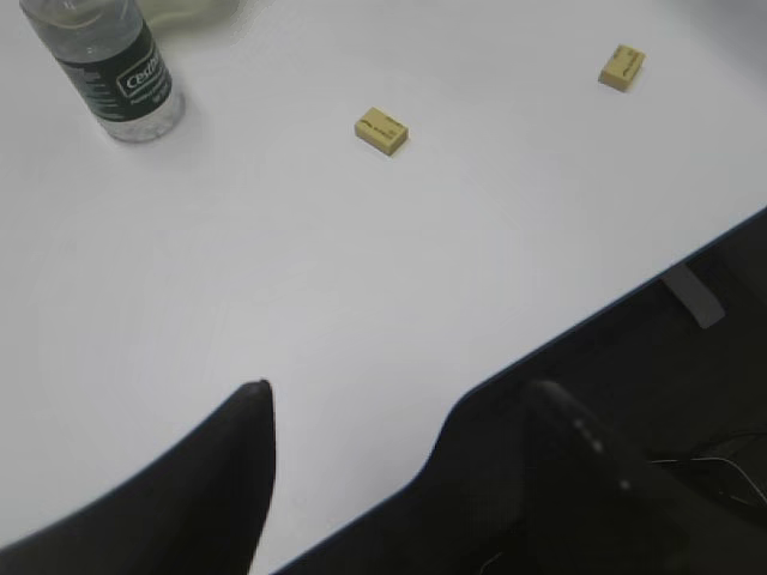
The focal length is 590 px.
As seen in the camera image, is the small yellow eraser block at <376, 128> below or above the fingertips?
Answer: Above
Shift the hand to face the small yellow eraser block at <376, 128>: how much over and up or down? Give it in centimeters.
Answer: 0.9 to the left, 1.9 up
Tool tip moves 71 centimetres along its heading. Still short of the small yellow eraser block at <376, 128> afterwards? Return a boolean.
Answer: False
